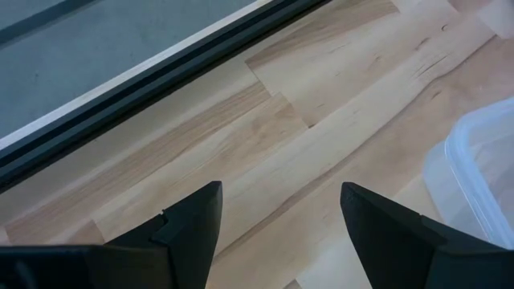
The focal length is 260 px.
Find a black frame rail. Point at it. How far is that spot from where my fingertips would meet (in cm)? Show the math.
Where the fingertips would meet: pixel (283, 193), depth ≈ 11.0 cm
Black frame rail: pixel (65, 135), depth ≈ 24.2 cm
Forward = object depth − fingertip depth = 24.2 − 11.0 = 13.2 cm
Right of the fingertips ≈ -19.2 cm
Down from the fingertips ≈ -3.1 cm
Total distance = √(forward² + right² + down²) = √(13.2² + (-19.2)² + (-3.1)²) = 23.5 cm
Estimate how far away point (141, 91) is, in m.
0.260
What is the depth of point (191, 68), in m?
0.275
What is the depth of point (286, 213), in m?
0.252
